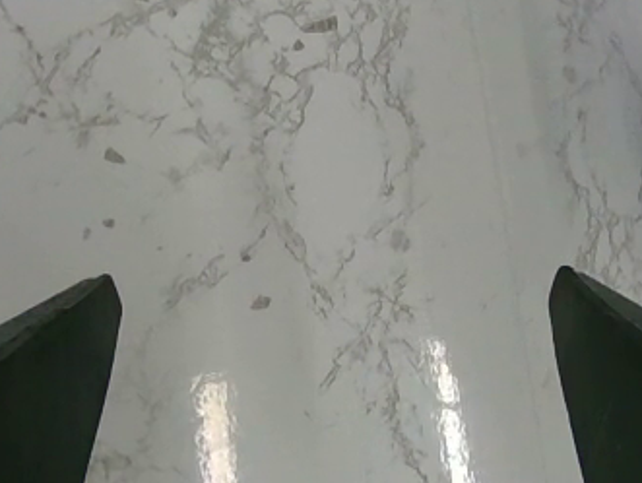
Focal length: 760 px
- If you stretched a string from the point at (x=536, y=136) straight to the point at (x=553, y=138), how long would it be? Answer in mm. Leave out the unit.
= 15
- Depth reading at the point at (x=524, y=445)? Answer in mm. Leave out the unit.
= 450
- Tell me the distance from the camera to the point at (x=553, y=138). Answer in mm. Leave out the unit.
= 505
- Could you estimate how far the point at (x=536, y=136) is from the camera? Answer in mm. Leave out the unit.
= 499
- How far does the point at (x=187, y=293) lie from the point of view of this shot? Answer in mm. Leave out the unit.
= 379
